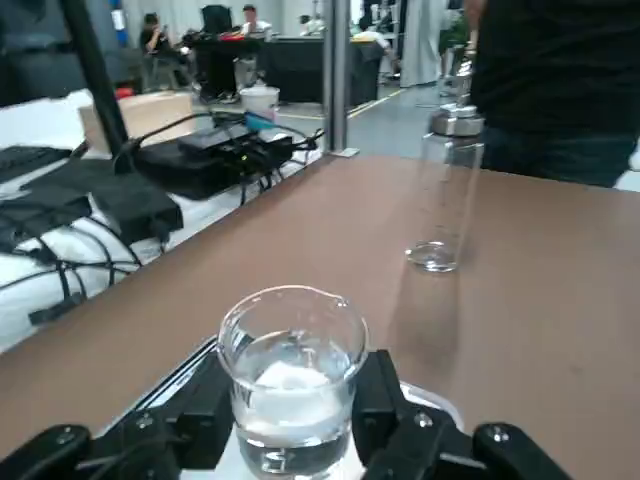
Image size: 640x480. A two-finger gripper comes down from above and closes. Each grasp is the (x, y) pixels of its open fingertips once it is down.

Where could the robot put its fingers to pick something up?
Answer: [[43, 283], [81, 276]]

